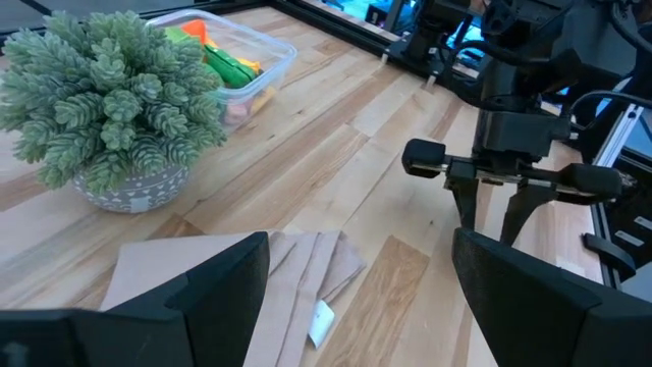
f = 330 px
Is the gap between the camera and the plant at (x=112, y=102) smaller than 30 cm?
Yes.
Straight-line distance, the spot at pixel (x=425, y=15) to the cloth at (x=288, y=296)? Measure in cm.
Approx. 59 cm.
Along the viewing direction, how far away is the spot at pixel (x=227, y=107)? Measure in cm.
Approx. 37 cm.
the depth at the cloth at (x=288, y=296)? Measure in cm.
Approx. 24 cm.
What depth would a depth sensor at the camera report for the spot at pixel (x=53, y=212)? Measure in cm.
Approx. 26 cm.
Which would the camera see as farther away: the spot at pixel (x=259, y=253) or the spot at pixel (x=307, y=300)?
The spot at pixel (x=307, y=300).
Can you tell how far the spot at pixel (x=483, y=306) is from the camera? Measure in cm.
Approx. 9 cm.
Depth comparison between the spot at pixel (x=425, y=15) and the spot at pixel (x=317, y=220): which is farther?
The spot at pixel (x=425, y=15).
